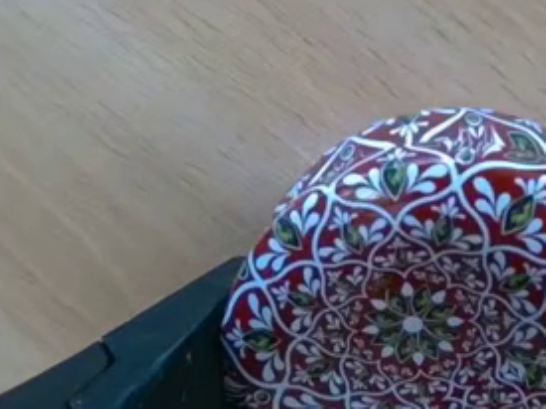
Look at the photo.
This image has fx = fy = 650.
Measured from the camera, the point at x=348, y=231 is 7.6 cm away.
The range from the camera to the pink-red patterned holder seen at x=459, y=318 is 7.6 cm.
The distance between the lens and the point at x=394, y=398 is 8.1 cm.
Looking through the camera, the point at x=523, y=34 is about 9.2 cm away.
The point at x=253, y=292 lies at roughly 8.2 cm from the camera.
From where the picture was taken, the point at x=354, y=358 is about 8.1 cm away.
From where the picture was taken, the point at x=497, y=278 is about 7.3 cm away.
